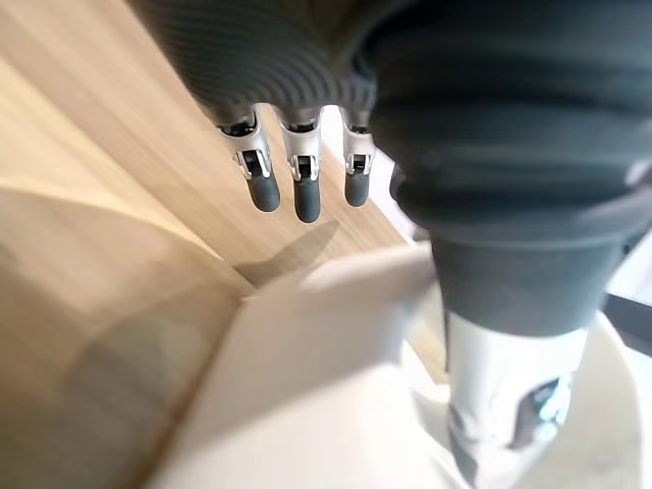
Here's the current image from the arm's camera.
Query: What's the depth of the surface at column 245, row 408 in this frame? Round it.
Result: 8 cm
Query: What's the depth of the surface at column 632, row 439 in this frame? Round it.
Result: 9 cm
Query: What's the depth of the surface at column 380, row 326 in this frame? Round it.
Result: 7 cm
